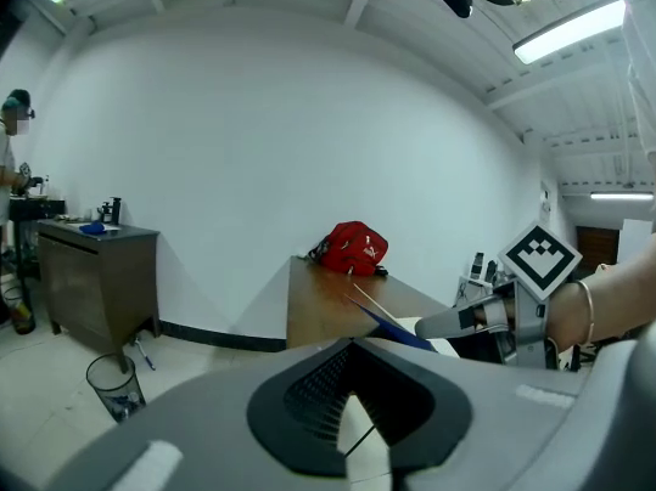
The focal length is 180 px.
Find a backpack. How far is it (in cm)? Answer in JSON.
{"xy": [353, 250], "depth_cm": 95.4}
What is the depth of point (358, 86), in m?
1.036
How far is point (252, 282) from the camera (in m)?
1.065
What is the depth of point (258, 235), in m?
1.034
